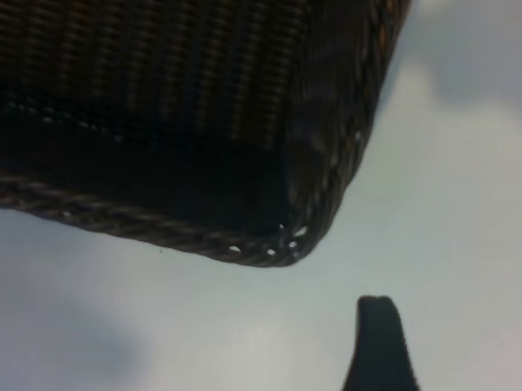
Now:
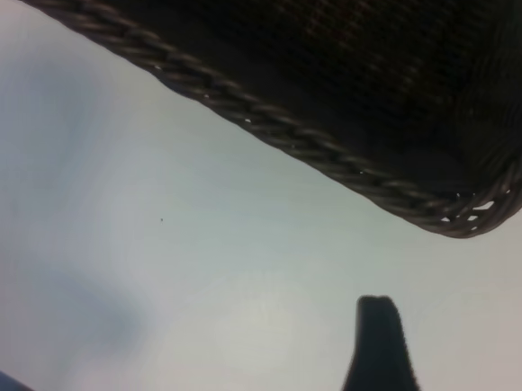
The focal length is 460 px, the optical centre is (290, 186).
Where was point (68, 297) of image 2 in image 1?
[66, 325]
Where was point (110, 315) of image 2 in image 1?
[107, 343]
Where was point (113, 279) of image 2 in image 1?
[111, 306]
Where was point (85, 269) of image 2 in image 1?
[83, 296]
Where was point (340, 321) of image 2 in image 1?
[338, 349]
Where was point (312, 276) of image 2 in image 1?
[310, 303]
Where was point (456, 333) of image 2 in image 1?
[455, 360]
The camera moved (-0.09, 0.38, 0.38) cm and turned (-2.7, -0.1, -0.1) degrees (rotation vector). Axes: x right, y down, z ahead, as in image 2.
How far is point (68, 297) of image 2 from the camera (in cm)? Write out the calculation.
In image 1: (66, 325)
Lens distortion: small
With the camera's turn undone = (66, 325) rotated by (2.7, 0.1, 0.1) degrees = (70, 301)
Shift in y = 301 - 297 = 4 px, too small to triangulate
Estimated depth ≈ 33.9 cm
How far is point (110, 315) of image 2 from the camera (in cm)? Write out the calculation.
In image 1: (107, 343)
Lens distortion: small
With the camera's turn undone = (107, 343) rotated by (2.7, 0.1, 0.1) degrees = (110, 319)
Shift in y = 319 - 315 = 4 px, too small to triangulate
Estimated depth ≈ 33.6 cm
